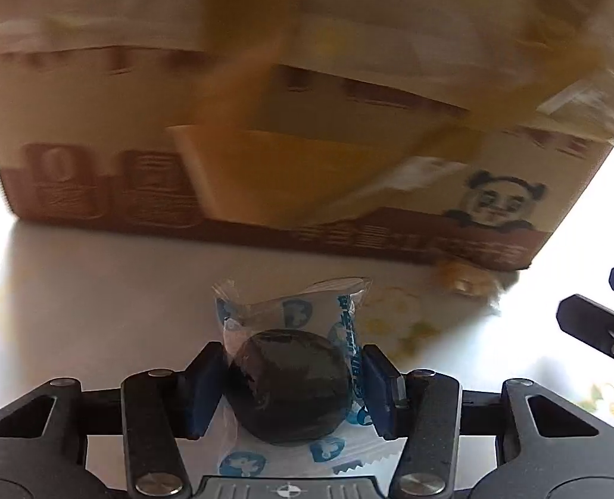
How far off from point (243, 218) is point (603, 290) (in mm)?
251

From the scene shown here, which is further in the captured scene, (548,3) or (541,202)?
(541,202)

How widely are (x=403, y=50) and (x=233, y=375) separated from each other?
121 mm

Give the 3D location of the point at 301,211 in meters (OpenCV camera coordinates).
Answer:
(-0.002, -0.011, 0.133)

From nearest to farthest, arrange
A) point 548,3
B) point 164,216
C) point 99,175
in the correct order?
point 548,3 → point 99,175 → point 164,216

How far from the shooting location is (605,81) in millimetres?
145

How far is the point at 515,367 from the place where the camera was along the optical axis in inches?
7.73

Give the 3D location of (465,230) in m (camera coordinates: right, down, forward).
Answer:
(0.078, -0.009, 0.211)

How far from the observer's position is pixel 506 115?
156 mm

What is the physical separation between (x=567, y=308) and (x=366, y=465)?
10.8 cm

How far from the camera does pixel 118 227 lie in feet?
0.649

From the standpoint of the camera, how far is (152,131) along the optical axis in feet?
0.525

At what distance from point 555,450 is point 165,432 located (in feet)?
0.233

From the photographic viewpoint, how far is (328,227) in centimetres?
20.4

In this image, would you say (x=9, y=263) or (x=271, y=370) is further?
(x=9, y=263)

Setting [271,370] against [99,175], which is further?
[99,175]

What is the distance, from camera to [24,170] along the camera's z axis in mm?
168

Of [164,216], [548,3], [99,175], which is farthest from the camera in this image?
[164,216]

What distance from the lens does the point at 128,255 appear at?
0.638 ft

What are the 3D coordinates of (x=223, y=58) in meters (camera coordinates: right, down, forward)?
(-0.027, -0.063, 0.136)

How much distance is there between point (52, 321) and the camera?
0.535 feet

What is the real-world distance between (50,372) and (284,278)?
11.1cm

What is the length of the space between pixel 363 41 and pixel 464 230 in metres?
0.113
